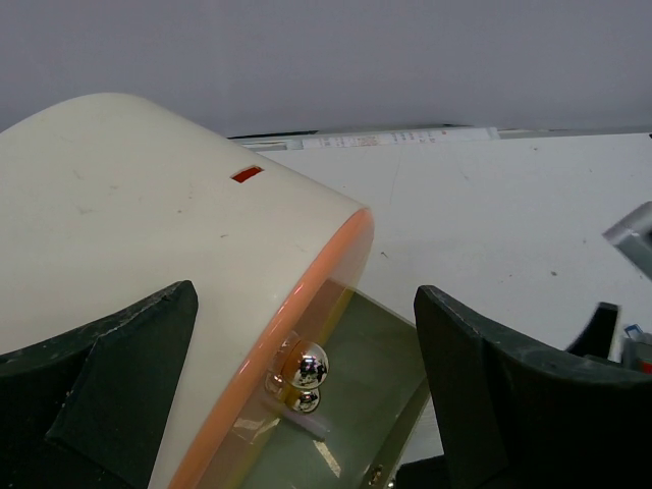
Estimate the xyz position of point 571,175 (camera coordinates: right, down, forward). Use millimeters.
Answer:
(353, -102, 553)

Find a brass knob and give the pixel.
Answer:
[307, 364]

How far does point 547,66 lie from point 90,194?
1.908 ft

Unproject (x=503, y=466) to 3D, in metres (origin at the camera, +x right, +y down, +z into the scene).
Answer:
(0.037, 0.044, 0.080)

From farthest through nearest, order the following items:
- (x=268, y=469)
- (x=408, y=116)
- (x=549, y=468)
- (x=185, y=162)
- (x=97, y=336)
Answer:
(x=408, y=116) > (x=268, y=469) > (x=185, y=162) > (x=97, y=336) > (x=549, y=468)

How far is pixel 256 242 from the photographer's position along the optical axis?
16.8 cm

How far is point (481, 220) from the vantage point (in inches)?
19.66

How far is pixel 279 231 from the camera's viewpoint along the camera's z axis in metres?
0.17

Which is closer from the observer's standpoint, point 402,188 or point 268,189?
point 268,189

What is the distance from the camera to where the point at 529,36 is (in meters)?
0.48

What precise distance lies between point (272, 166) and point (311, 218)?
47 mm

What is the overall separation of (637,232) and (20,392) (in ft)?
0.67

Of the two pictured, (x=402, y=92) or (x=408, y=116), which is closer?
(x=402, y=92)

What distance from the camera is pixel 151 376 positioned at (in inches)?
4.43

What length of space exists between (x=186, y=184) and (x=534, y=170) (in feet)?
1.72

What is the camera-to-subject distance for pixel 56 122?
0.645ft

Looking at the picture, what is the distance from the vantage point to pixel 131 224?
16.7cm

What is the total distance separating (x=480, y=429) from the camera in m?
0.09
